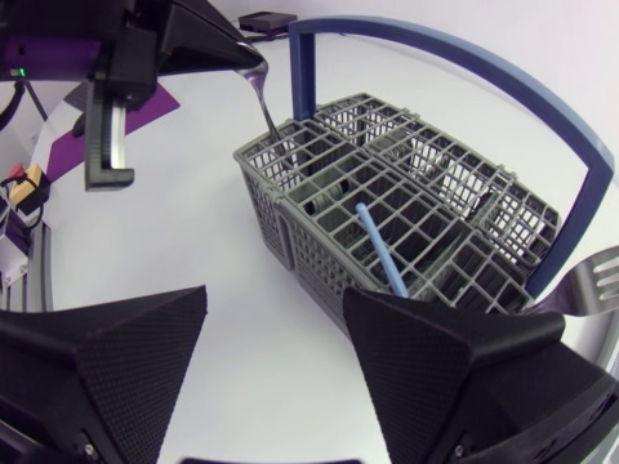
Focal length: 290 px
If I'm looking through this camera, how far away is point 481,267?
0.144 meters
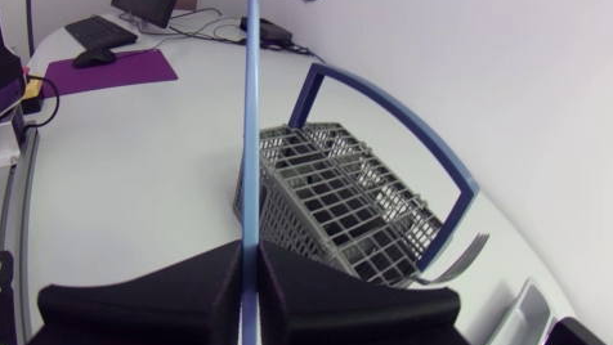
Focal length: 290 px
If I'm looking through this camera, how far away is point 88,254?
0.257 meters
